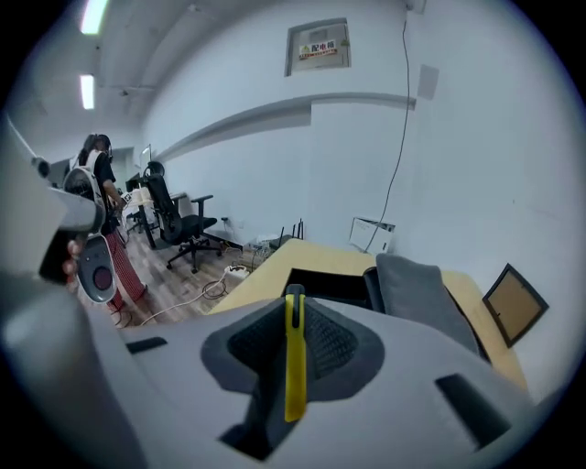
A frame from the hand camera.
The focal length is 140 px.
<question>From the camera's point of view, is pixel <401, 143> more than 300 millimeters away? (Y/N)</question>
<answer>Y</answer>
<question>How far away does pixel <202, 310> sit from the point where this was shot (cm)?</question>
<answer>I'd estimate 86.9 centimeters.</answer>
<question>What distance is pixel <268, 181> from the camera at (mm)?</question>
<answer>1175 millimeters.</answer>
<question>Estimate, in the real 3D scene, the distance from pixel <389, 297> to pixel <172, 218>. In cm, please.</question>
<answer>158.3 centimeters or so.</answer>
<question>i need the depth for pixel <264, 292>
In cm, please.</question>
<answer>That's 24.8 centimeters.</answer>
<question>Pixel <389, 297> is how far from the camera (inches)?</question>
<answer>It's about 5.5 inches away.</answer>
